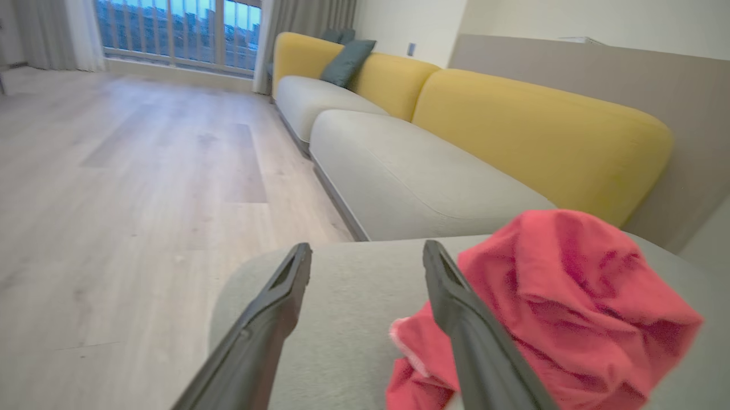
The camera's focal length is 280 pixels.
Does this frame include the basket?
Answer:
No
Given the large grey-green upholstered sofa seat near [343, 335] and the spot at [360, 378], return the one closer to the camera.
Answer:
The spot at [360, 378]
What is the distance between the camera and the spot at [548, 25]? (in m)
Answer:
~1.6 m
Judging from the image, how far is the spot at [454, 152] from the spot at [96, 216]? (in m)
Answer:
~1.3 m
